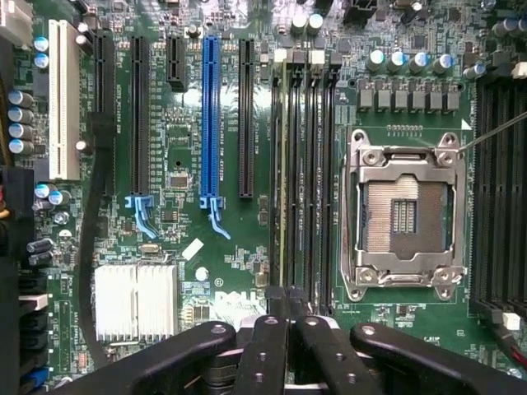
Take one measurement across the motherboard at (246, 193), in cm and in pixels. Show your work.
Physical span ≈ 26.3 cm
Opposite edges: (34, 193), (477, 193)
Span in pixels = 477 - 34 = 443 px
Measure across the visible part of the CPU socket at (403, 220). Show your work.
Physical span ≈ 8.4 cm
Opposite edges: (403, 146), (403, 285)
Span in pixels = 285 - 146 = 139 px
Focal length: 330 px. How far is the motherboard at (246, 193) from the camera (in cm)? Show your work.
Distance = focal length · physical span / span in pixels = 330 · 26.3 / 443 = 19.6 cm
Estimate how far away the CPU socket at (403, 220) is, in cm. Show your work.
Distance = focal length · physical span / span in pixels = 330 · 8.4 / 139 = 19.9 cm
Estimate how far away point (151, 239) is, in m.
0.193
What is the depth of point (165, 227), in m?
0.193
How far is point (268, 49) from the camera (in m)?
0.192
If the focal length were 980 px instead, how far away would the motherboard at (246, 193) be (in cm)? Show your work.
Distance = focal length · physical span / span in pixels = 980 · 26.3 / 443 = 58.2 cm
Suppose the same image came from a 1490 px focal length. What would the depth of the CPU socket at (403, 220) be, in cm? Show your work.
Distance = focal length · physical span / span in pixels = 1490 · 8.4 / 139 = 90.0 cm
